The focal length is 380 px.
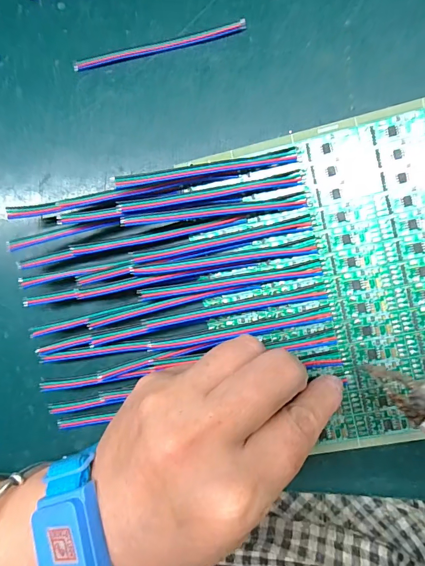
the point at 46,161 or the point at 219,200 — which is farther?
the point at 46,161

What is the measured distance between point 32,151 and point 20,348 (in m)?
0.12

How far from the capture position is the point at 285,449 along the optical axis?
0.465 feet

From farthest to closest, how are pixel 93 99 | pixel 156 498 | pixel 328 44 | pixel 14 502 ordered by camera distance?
pixel 93 99 → pixel 328 44 → pixel 14 502 → pixel 156 498

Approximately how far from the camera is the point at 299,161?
7.83 inches

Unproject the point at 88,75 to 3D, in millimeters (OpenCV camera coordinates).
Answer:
(-72, -120, 219)

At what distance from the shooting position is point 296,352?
199 millimetres

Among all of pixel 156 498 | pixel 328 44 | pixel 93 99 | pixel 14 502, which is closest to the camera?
pixel 156 498

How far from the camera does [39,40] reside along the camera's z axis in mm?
228

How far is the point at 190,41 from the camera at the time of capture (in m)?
0.21

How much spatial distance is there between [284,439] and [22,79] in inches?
9.67

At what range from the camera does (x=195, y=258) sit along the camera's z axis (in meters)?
0.21

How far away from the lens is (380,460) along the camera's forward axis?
194 mm

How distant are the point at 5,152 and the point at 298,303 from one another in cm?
19.5

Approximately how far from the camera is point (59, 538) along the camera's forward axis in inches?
5.90

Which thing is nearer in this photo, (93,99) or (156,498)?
(156,498)

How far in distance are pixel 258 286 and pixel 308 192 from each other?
0.06 metres

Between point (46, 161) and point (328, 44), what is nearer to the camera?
point (328, 44)

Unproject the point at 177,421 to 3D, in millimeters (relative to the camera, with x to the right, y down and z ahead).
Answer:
(-12, 49, 136)

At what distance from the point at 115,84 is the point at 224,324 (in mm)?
150

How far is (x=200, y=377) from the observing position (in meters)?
0.15

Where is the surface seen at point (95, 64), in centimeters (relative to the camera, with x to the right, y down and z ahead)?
(-6.7, -12.6, 21.8)

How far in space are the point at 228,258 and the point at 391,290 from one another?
3.32 inches
